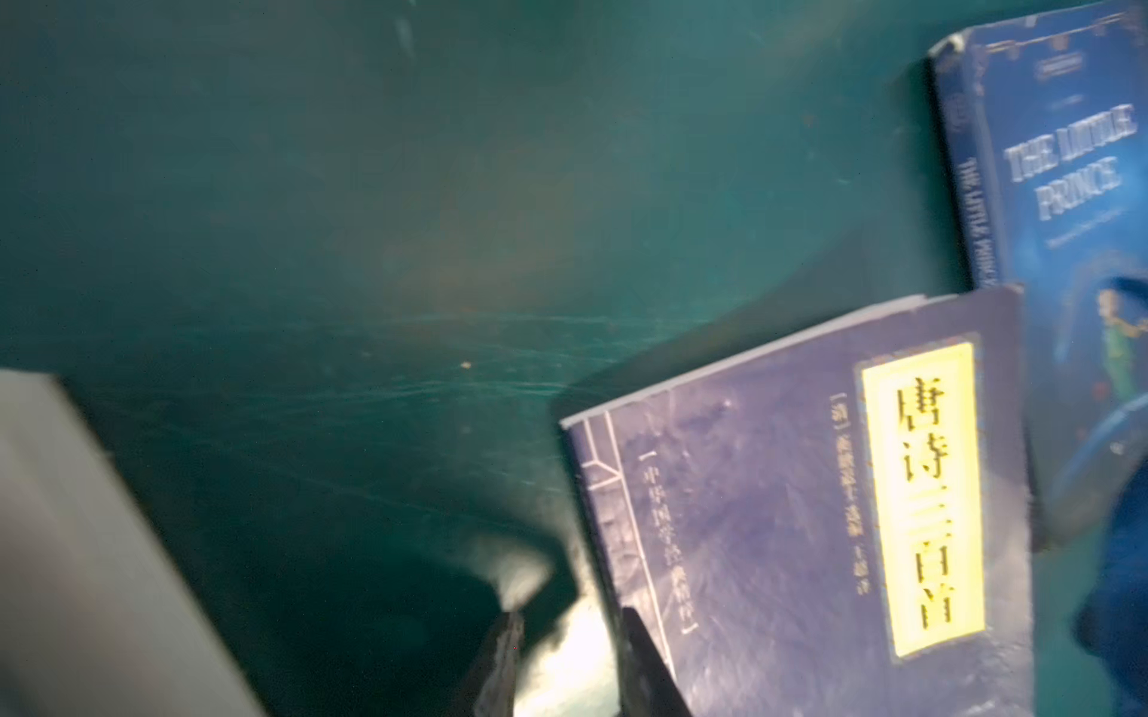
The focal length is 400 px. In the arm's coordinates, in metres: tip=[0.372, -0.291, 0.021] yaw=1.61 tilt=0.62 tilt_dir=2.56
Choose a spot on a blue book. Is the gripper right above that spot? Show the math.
Blue book: at (807, 484)
Spot straight below the gripper: (560, 587)
Error right in the image: about 0.065 m
Error up in the image: about 0.021 m
Image right, in the arm's axes = (cos(yaw), sin(yaw)) = (cos(1.61), sin(1.61)) = (-0.039, 0.999)
Image up, in the arm's axes = (-sin(yaw), cos(yaw)) = (-0.999, -0.039)
Move = error right * image right + error up * image up = 0.065 * (-0.039, 0.999) + 0.021 * (-0.999, -0.039) = (-0.024, 0.064) m
New position = tip + move = (0.372, -0.291) + (-0.024, 0.064) = (0.348, -0.227) m
Distance to move = sqrt((-0.024)^2 + 0.064^2) = 0.068 m
Lined up (within 0.02 m)? 0.068 >= 0.02, so no
